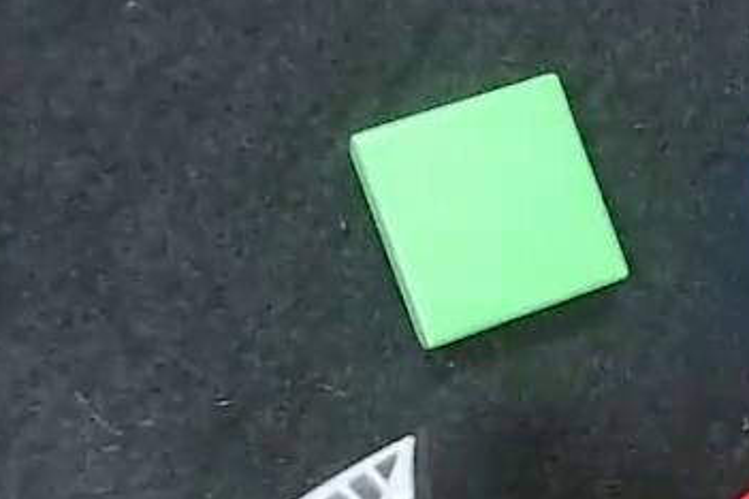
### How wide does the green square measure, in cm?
Maybe 3.5 cm.

